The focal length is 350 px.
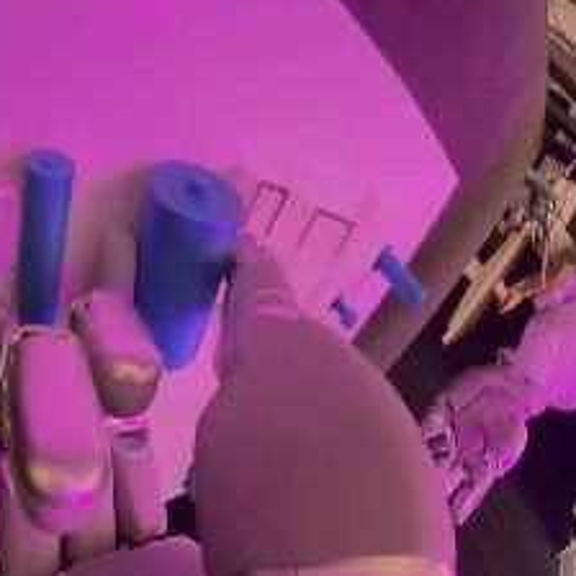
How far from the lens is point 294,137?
0.516 ft

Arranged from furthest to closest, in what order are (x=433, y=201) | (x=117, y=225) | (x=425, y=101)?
(x=433, y=201)
(x=425, y=101)
(x=117, y=225)

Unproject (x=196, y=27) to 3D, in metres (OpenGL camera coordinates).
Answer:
(-0.024, 0.067, -0.099)

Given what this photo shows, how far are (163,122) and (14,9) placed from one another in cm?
5.7

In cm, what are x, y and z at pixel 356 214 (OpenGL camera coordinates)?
(4.6, 3.8, -23.2)

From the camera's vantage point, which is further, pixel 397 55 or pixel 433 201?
pixel 433 201

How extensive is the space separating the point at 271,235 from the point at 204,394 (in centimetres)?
11.8

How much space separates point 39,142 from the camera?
8.0 centimetres

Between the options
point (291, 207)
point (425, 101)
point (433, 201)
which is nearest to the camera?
point (291, 207)

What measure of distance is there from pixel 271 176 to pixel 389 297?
0.287 metres

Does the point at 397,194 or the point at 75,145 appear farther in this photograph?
the point at 397,194

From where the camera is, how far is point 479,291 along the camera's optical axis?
142.3 cm

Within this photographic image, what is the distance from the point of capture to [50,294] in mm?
90

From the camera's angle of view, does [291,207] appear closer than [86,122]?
No

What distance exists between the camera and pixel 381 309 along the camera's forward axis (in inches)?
16.46

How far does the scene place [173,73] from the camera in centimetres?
10.2

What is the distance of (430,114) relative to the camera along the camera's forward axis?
0.237 m

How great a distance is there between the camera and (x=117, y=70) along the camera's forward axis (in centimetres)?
8.8

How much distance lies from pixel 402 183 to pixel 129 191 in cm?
20.5

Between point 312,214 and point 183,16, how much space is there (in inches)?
3.60

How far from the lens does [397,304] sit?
18.19 inches

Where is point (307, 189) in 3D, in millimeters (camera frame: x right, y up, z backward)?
(11, 41, -183)

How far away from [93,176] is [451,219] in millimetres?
409
